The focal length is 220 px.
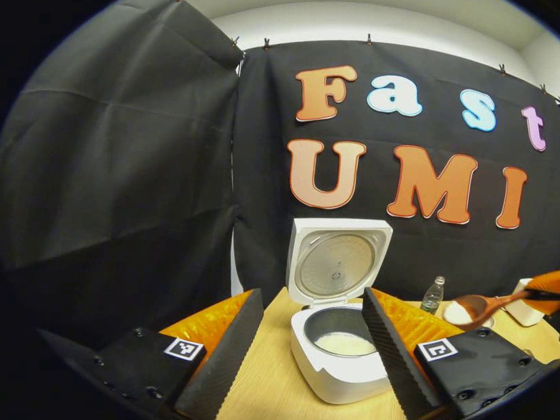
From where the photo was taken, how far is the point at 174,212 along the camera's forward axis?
0.684m

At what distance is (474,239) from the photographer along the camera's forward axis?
60.2cm

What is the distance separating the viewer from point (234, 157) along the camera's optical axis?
101.7 centimetres

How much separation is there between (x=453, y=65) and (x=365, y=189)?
860mm

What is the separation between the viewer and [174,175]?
0.669m

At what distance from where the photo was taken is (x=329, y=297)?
0.504m

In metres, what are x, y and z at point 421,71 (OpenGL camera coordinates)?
(0.600, 0.712, -0.618)

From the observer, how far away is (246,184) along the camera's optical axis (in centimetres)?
103.3

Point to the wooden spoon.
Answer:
(475, 308)

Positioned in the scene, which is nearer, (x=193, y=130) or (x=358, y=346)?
(x=358, y=346)

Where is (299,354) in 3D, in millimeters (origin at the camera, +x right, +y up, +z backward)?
(28, -366, -380)

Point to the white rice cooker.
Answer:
[344,372]

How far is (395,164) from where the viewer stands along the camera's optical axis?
2.405ft

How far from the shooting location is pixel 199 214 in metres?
0.818

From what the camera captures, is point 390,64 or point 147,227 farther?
point 390,64

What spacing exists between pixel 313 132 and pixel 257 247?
0.680m

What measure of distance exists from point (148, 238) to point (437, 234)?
102.4cm

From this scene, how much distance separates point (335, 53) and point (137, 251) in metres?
1.244
